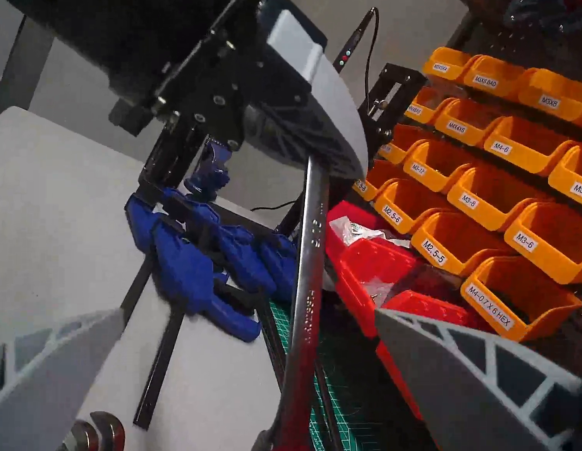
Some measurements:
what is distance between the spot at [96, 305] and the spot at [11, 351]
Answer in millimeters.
approx 295 millimetres
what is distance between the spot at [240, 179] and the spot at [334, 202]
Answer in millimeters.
approx 1713 millimetres
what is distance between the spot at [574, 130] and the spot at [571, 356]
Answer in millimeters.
approx 269 millimetres
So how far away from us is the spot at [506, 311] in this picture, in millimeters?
Around 387 millimetres.
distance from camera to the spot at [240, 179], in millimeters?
It's 2252 millimetres away.
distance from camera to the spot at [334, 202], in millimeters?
About 596 millimetres.
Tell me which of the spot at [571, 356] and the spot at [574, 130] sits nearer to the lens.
The spot at [571, 356], it seems.
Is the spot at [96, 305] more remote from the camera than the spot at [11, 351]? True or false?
true
